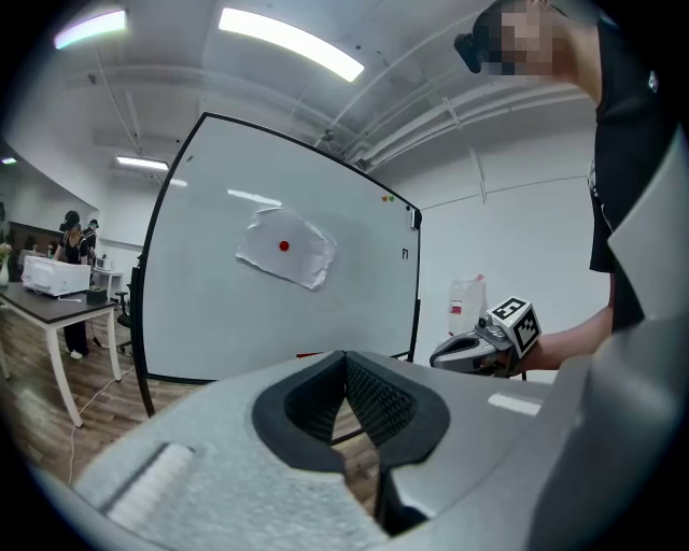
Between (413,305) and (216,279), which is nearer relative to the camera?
(216,279)

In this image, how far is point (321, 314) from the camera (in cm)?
58.3

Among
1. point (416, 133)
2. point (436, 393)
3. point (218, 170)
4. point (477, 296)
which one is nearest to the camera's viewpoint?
point (436, 393)

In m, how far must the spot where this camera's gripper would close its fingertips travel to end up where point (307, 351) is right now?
0.515

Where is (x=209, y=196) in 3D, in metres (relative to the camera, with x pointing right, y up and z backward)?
(-0.412, 0.237, -0.385)

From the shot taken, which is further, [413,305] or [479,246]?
[479,246]

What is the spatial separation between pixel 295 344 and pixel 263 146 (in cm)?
72.6

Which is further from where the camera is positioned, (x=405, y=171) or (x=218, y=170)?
(x=405, y=171)

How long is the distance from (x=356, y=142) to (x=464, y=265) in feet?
7.215

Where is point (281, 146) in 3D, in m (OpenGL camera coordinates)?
(-0.239, 0.484, -0.503)

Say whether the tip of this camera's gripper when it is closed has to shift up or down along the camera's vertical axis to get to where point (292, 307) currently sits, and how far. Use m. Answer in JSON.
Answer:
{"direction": "down", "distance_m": 0.060}

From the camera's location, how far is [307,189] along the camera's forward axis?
56.4 centimetres

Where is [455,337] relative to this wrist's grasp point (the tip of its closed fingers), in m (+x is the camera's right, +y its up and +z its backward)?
(0.209, -0.071, -0.159)

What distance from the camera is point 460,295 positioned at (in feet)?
3.568

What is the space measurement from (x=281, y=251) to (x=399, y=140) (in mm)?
1940

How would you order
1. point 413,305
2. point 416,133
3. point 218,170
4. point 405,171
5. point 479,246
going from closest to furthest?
1. point 218,170
2. point 413,305
3. point 479,246
4. point 416,133
5. point 405,171

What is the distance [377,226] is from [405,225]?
0.232 meters

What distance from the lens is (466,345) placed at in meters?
0.242

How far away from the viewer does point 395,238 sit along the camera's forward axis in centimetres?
82.4

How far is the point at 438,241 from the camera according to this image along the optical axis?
1444 millimetres

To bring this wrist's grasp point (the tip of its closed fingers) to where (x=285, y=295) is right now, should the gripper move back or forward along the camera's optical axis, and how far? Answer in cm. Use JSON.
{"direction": "forward", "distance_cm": 40.7}

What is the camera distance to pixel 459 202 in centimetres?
131.5

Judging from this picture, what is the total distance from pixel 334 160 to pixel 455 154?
5.477ft

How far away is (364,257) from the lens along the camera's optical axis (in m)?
0.702

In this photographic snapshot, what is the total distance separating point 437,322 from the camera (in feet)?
4.335

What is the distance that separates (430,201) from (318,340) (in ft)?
5.757

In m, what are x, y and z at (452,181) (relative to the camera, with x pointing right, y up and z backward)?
(1.125, 0.963, -1.371)
